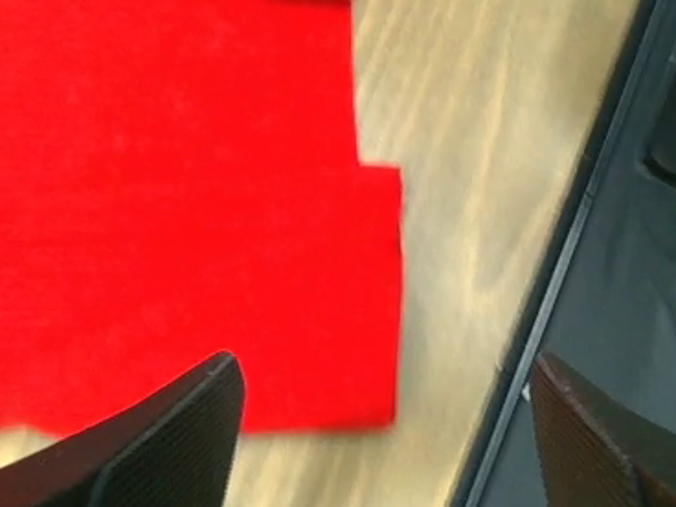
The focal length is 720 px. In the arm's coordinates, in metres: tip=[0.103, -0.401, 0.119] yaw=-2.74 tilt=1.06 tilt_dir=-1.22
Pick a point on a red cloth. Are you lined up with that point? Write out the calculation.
Red cloth: pixel (96, 184)
Where the gripper would land, going straight down: (370, 387)
Offset right in the image ≈ -0.096 m
Offset up in the image ≈ 0.070 m
Image right, in the arm's axes = (cos(yaw), sin(yaw)) = (cos(-2.74), sin(-2.74)) = (-0.920, -0.391)
Image up, in the arm's axes = (-sin(yaw), cos(yaw)) = (0.391, -0.920)
Move = offset right · image right + offset up · image up = -0.096 · (-0.920, -0.391) + 0.070 · (0.391, -0.920) = (0.116, -0.027) m
Goal = tip + move = (0.103, -0.401) + (0.116, -0.027) = (0.219, -0.428) m
Distance to move = √(0.116² + (-0.027)²) = 0.119 m
Lined up (within 0.02 m)? 0.119 ≥ 0.02, so no
